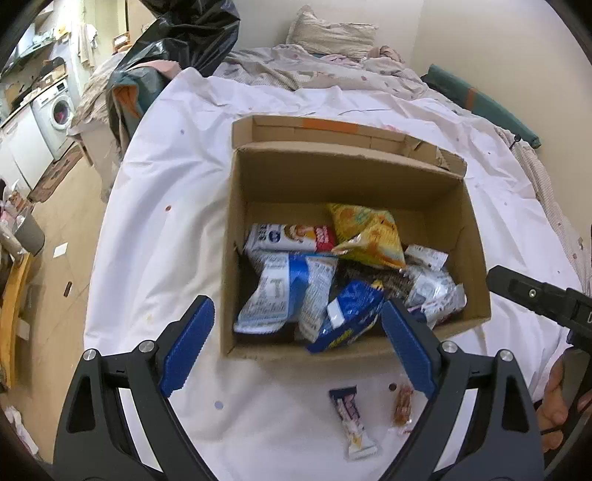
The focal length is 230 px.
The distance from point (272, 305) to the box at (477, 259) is 0.240 m.
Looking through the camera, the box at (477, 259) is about 0.210 m away.
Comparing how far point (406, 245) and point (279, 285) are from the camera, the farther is point (406, 245).
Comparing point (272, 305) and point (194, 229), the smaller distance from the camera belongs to point (272, 305).
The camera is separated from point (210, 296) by 0.254 m.
